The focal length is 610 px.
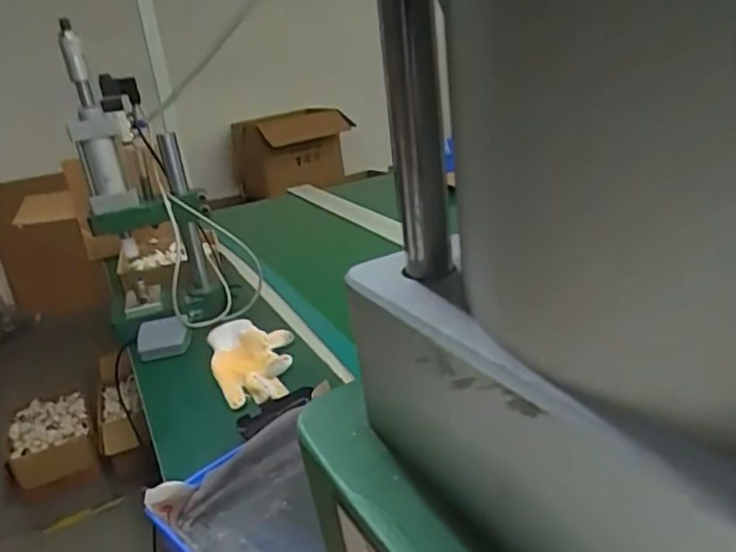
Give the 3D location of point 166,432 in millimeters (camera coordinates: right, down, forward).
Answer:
(-308, 240, 927)

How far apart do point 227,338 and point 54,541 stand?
1.290 m

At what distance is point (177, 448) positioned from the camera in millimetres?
914

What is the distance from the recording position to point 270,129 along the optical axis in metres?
2.858

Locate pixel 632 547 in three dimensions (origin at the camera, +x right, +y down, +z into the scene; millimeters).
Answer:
(34, 35, 79)

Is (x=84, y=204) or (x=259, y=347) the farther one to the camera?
(x=84, y=204)

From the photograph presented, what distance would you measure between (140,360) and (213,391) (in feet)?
0.459

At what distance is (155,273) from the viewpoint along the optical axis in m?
1.195

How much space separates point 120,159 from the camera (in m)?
0.995

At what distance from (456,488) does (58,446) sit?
207.2cm

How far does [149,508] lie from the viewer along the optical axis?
1.854 ft

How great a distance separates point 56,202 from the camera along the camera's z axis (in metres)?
1.456

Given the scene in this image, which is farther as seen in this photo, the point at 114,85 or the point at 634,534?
the point at 114,85

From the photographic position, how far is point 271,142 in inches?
113.48

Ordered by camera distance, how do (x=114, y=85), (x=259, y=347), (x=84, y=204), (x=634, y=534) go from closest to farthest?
1. (x=634, y=534)
2. (x=259, y=347)
3. (x=114, y=85)
4. (x=84, y=204)

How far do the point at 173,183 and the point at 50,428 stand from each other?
130.0 centimetres

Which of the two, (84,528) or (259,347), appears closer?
(259,347)

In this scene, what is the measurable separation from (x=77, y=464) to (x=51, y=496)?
0.368ft

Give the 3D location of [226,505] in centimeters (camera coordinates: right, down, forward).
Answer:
(-14.4, 23.4, 61.7)

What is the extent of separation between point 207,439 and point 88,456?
1.157m

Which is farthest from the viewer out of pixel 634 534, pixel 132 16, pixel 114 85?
pixel 132 16

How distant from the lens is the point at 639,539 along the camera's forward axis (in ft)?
0.258

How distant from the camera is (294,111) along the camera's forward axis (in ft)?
9.211
